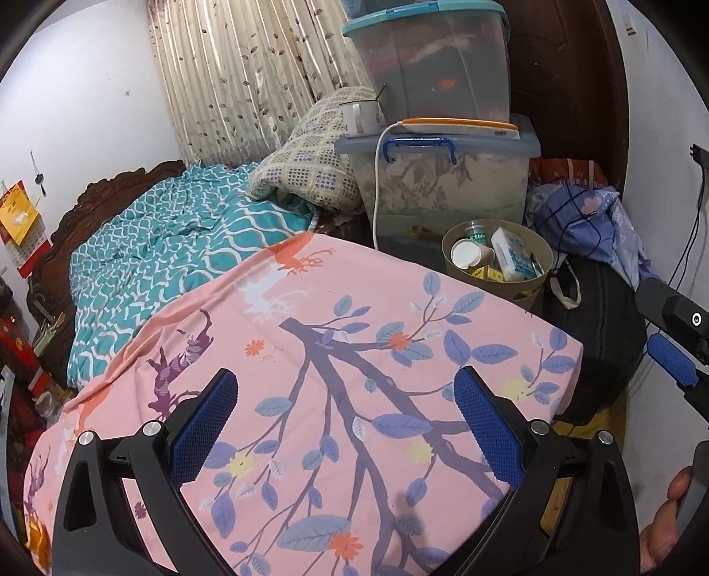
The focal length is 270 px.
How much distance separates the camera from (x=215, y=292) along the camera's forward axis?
529mm

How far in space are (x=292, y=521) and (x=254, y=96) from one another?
5.913 ft

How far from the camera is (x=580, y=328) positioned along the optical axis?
0.475 m

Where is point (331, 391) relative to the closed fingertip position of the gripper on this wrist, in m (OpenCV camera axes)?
(-0.018, 0.067, 0.155)

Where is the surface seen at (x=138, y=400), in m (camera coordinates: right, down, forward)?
(-0.347, 0.170, 0.328)

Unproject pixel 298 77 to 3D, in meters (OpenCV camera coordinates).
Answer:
(-0.254, -1.121, 1.029)

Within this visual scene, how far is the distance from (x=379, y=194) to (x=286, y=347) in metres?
0.433

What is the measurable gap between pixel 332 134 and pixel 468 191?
0.431 meters

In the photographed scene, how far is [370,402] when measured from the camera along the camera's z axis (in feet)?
0.865

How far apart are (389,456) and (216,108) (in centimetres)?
209.4

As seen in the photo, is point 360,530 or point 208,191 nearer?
point 360,530

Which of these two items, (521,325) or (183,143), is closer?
(521,325)

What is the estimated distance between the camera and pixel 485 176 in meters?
0.441

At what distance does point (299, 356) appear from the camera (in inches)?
13.26

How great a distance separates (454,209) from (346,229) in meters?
0.298

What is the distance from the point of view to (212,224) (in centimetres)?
96.7

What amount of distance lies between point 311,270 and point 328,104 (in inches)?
27.02

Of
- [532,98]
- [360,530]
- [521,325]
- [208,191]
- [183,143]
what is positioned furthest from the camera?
[183,143]

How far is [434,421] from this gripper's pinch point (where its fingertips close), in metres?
0.154

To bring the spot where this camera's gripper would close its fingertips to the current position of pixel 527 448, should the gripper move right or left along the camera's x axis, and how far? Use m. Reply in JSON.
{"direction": "right", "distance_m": 0.052}

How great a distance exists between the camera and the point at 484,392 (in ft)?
0.282

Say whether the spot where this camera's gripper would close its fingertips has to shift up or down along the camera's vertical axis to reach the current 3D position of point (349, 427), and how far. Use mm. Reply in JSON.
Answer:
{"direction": "down", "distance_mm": 93}

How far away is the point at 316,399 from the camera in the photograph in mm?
282

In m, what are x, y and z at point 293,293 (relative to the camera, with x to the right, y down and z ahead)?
(-0.094, -0.008, 0.461)

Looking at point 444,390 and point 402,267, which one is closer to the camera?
point 444,390

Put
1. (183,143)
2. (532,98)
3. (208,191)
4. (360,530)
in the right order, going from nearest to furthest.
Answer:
1. (360,530)
2. (532,98)
3. (208,191)
4. (183,143)

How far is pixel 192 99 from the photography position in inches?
55.63
